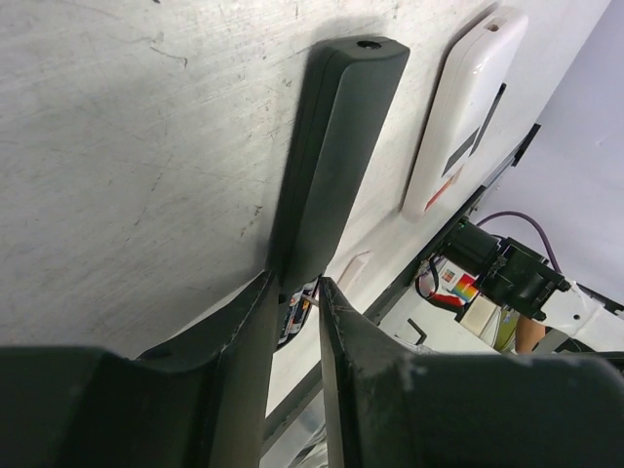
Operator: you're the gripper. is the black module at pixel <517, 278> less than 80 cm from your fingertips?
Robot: yes
